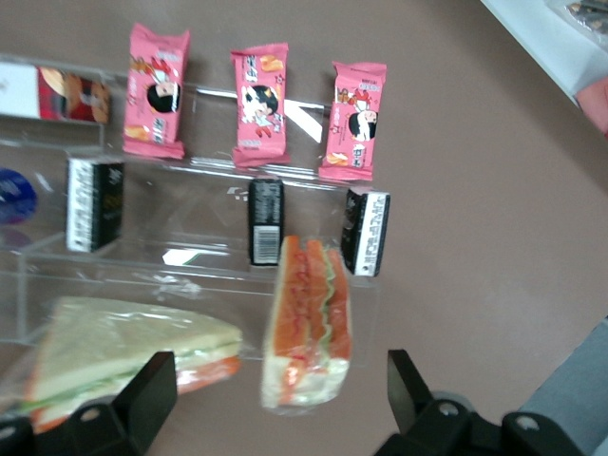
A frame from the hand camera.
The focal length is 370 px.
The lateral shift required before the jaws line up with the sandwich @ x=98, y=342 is 126 mm to the left.
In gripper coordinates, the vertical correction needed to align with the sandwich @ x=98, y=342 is 30 mm down.
